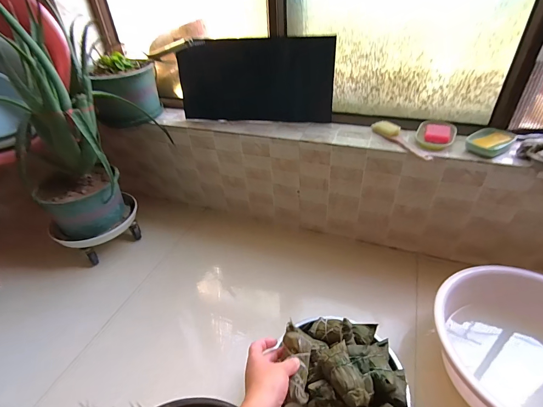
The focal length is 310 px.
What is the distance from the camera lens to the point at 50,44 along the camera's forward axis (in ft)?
3.26

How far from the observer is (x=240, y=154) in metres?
1.04

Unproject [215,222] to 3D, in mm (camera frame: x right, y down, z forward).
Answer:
(-219, 76, 1206)

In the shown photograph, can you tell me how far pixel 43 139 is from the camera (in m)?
0.90

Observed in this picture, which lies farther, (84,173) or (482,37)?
(84,173)

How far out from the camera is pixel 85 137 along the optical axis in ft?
2.88

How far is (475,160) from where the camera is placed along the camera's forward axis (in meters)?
0.78

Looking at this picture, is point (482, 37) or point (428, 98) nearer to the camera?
point (482, 37)

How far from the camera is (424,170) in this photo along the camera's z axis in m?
0.84

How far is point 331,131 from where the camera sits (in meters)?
0.94

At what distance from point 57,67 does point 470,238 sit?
141.2cm

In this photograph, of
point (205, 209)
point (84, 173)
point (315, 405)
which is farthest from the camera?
point (205, 209)

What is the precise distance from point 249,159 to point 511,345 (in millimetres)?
1350

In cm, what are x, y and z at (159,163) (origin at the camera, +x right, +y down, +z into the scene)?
(-43.5, -15.6, 120.2)

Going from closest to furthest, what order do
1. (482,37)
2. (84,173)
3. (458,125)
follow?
1. (482,37)
2. (458,125)
3. (84,173)

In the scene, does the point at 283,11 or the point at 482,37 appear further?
the point at 283,11

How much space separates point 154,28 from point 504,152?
129.7cm

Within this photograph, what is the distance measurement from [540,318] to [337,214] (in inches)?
22.68

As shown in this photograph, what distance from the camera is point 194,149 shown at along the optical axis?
3.581 ft

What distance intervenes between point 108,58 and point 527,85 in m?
1.21

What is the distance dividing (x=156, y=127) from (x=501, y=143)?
1.04m

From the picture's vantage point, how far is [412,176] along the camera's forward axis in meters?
0.86

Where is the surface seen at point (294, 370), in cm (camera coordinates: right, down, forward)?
(3.4, 25.0, 46.5)
